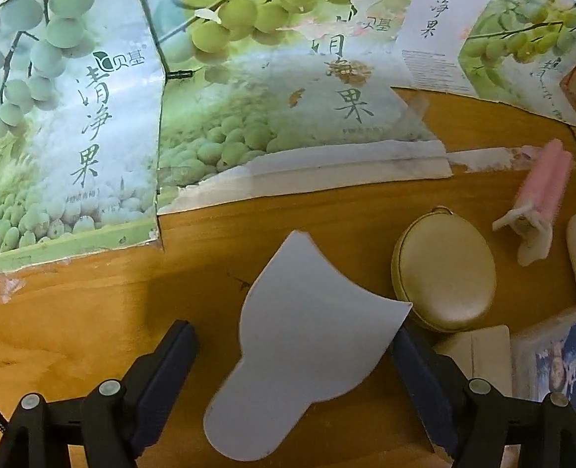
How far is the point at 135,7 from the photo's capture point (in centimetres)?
11.0

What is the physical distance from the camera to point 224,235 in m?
0.132

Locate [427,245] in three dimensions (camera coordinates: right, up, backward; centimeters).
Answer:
(5.9, -0.4, -11.9)

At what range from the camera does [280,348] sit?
0.101 meters

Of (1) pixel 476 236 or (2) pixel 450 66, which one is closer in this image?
(1) pixel 476 236

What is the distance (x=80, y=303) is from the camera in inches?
4.63

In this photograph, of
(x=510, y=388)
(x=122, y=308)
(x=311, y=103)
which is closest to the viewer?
(x=510, y=388)

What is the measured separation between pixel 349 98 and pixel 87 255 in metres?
0.163

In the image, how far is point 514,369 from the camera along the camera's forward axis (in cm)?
9.1

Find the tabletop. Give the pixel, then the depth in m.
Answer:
[68, 325], 0.114 m

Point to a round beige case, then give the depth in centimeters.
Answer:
(443,283), 11.4 centimeters

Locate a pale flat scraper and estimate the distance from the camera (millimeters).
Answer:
[306, 350], 101 millimeters

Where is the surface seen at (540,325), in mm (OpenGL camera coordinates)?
(143, -50, -123)

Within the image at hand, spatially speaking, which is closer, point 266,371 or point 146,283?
point 266,371

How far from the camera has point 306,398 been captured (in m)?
0.097

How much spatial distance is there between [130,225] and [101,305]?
4.0 centimetres

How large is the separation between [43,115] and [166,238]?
0.142m

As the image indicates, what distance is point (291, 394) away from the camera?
9.7 cm

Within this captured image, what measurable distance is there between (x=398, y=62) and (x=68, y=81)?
0.216 meters

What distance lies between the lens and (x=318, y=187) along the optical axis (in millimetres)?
141
